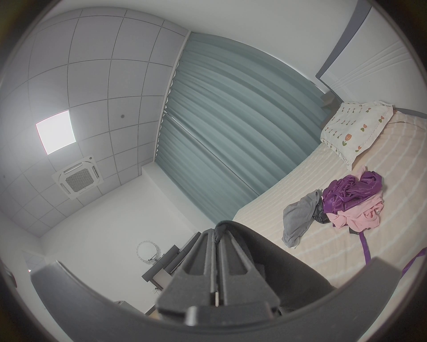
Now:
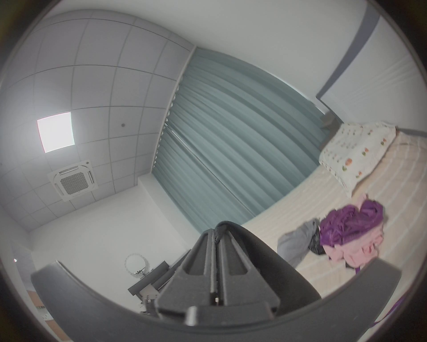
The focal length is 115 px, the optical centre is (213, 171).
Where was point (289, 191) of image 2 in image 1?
[292, 169]
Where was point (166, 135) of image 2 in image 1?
[166, 122]
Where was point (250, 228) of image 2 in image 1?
[256, 207]
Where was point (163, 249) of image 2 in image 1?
[172, 234]
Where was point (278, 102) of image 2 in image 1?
[278, 82]
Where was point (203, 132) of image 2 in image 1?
[203, 115]
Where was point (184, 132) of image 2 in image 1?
[184, 118]
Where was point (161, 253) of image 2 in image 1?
[171, 238]
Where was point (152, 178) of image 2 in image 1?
[156, 166]
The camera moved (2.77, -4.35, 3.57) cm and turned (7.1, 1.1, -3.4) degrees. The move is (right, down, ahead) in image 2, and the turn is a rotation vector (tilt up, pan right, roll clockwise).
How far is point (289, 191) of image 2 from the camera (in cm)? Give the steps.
Match in image 1: (292, 169)
Lens distortion: too large to triangulate
Depth ≈ 138.4 cm
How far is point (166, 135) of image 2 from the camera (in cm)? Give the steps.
Match in image 1: (166, 122)
Lens distortion: small
Without the rotation = (166, 122) rotated by (-7.1, -1.1, 3.4) degrees = (168, 135)
Parallax in x = 168 − 166 = 2 px, too small to triangulate
Depth ≈ 245.3 cm
